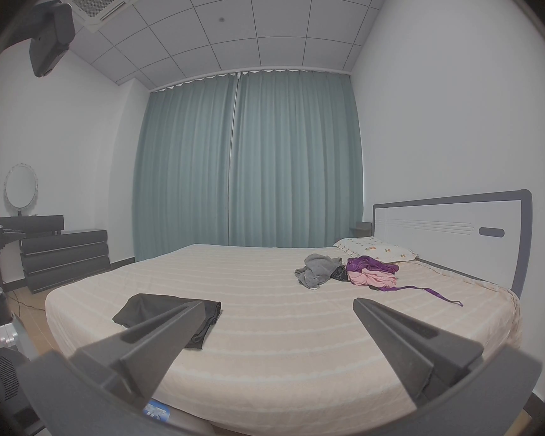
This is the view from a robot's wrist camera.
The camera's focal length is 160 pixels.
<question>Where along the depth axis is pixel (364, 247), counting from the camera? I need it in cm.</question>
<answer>Around 110.3 cm.</answer>
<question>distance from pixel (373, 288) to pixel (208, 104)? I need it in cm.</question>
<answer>Around 275.5 cm.</answer>
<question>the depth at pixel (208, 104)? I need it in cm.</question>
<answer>Around 198.9 cm.</answer>
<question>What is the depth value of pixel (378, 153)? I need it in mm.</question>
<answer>Around 1503 mm.</answer>
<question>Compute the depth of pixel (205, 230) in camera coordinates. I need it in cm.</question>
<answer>Around 201.3 cm.</answer>
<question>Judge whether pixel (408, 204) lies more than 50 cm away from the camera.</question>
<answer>Yes.</answer>
